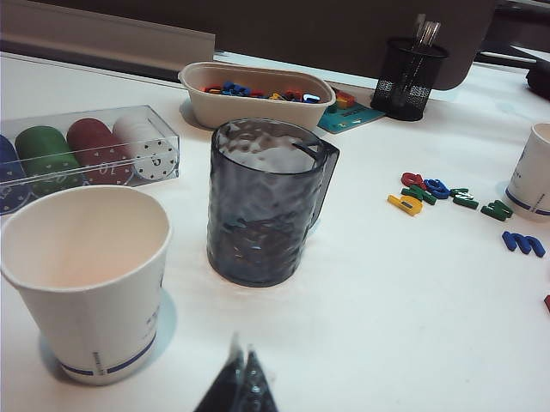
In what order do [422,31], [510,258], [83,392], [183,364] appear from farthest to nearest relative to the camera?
1. [422,31]
2. [510,258]
3. [183,364]
4. [83,392]

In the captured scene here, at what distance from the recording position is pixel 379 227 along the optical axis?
0.361m

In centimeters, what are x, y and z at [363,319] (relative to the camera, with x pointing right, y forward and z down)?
(5.8, 27.0, 8.0)

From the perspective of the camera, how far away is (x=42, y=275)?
197mm

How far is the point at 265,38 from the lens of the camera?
0.649 metres

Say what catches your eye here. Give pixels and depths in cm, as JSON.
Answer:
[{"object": "grey cup", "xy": [265, 202], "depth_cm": 23.3}, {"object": "paper cup", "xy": [87, 278], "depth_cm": 22.7}]

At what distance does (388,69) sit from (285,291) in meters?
0.430

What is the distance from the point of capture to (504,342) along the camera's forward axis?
274 mm

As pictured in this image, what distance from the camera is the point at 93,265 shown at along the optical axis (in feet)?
0.741

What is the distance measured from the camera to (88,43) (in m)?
0.635

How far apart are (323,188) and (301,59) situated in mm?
423

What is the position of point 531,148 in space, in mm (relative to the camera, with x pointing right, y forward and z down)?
(249, 389, -56)

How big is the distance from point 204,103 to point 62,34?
1.191ft

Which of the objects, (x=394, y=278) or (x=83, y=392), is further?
(x=394, y=278)

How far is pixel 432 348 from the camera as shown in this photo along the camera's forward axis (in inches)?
10.21

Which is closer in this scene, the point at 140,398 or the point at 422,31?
the point at 140,398

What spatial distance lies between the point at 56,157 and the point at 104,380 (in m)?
0.178

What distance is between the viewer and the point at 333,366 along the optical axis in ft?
0.779
